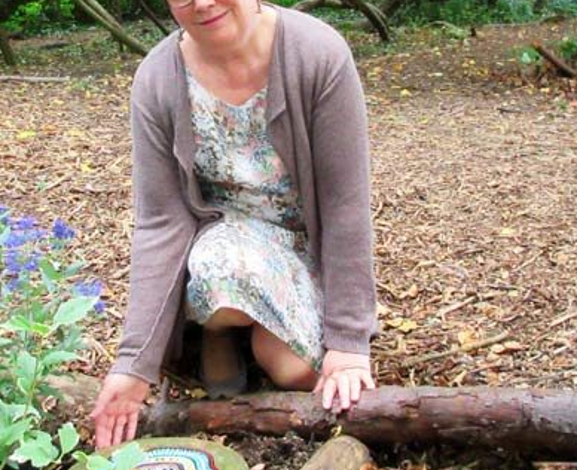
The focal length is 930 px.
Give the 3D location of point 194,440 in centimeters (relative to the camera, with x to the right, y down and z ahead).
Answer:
(-22, 48, 216)

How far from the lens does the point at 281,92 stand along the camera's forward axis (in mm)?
2279

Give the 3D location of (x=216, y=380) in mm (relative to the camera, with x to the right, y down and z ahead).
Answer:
(-192, 385, 2467)

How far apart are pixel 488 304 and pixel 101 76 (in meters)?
5.78

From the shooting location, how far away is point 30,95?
691 cm

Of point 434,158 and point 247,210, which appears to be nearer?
point 247,210

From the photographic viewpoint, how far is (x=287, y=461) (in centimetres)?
219

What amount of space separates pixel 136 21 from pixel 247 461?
496 inches

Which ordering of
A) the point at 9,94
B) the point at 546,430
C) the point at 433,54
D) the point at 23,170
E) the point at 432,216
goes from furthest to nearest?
the point at 433,54
the point at 9,94
the point at 23,170
the point at 432,216
the point at 546,430

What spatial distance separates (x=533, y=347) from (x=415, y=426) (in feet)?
2.22

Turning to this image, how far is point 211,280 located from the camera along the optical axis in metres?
2.30

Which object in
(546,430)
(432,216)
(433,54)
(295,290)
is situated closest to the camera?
(546,430)

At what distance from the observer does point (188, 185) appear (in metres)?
2.42

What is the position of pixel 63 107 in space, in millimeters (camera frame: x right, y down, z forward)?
(-1571, -887, 6399)

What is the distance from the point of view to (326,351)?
240 cm

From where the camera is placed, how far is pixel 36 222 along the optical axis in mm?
3865

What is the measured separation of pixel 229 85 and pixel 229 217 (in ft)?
1.17

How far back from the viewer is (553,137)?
526cm

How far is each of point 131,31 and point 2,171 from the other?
8.46 m

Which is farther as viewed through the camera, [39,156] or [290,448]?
[39,156]

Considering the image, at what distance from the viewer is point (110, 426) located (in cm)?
222

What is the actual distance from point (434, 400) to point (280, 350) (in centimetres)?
44

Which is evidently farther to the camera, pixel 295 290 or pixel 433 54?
pixel 433 54
